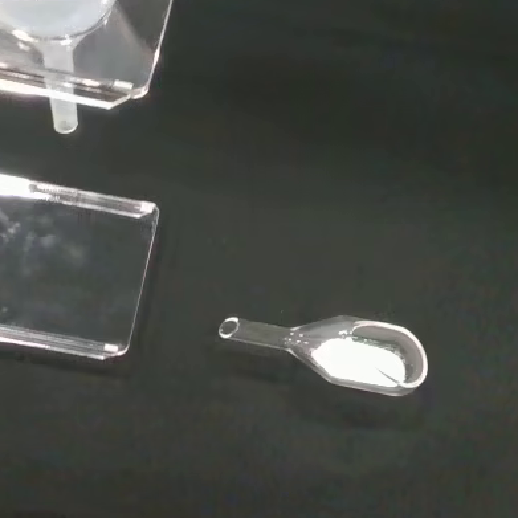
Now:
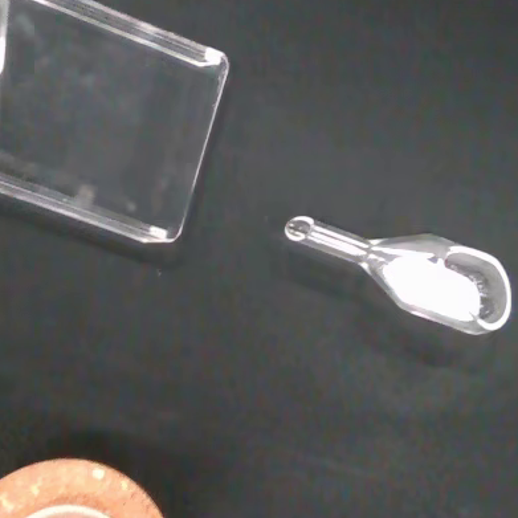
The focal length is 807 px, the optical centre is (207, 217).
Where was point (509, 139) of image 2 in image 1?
[411, 232]
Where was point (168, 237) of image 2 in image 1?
[119, 351]
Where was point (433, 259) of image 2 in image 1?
[345, 335]
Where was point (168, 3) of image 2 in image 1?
[107, 173]
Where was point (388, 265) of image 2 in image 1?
[313, 347]
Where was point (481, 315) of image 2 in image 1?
[405, 379]
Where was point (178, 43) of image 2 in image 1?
[116, 202]
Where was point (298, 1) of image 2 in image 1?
[214, 155]
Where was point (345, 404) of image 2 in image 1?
[291, 471]
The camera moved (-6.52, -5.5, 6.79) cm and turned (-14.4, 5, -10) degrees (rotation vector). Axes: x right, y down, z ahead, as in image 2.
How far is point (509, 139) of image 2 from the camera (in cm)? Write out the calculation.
Match in image 1: (411, 232)
Lens distortion: small
Corrected for the turn = (411, 232) rotated by (14.4, -5, 10) degrees = (353, 58)
Parallax in x = 353 - 509 = -156 px
Pixels from centre = 353 - 207 = 146 px
Depth = (focal length * move right - pixels from centre * move ahead) / parallax = (807 * (-6.52) - 146 * 6.79) / (-156) = (-5261.64 - 991.34) / (-156) = -6252.98 / (-156) = 40.1 cm
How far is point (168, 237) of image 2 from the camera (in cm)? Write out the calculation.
Match in image 1: (119, 351)
Lens distortion: small
Corrected for the turn = (119, 351) rotated by (14.4, -5, 10) degrees = (43, 124)
Parallax in x = 43 - 168 = -125 px
Pixels from centre = 43 - 207 = -164 px
Depth = (focal length * move right - pixels from centre * move ahead) / parallax = (807 * (-6.52) - (-164) * 6.79) / (-125) = (-5261.64 - (-1113.56)) / (-125) = -4148.08 / (-125) = 33.2 cm
